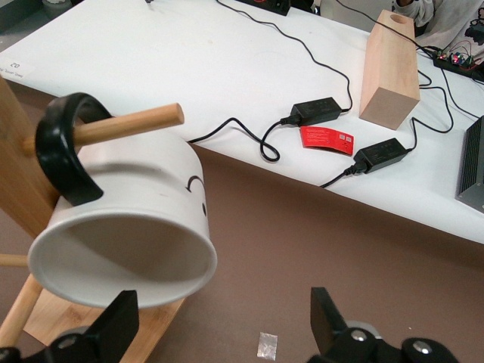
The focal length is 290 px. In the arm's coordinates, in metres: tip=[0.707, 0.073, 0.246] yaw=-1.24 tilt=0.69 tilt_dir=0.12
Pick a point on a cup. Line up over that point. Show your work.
Cup: pixel (140, 238)
Spot straight below the gripper: (205, 340)
Gap right in the image ≈ -0.057 m
Gap up in the image ≈ 0.042 m
Image right, in the arm's axes = (cos(yaw), sin(yaw)) = (cos(-1.24), sin(-1.24)) = (0.325, -0.946)
Image up, in the arm's axes = (-sin(yaw), cos(yaw)) = (0.946, 0.325)
Move = gap right * image right + gap up * image up = -0.057 * (0.325, -0.946) + 0.042 * (0.946, 0.325) = (0.021, 0.068) m
New position = tip + move = (0.707, 0.073) + (0.021, 0.068) = (0.728, 0.141) m
Length of the move = sqrt(0.021^2 + 0.068^2) = 0.071 m
Lined up to begin with (within 0.02 m)? 0.071 >= 0.02, so no
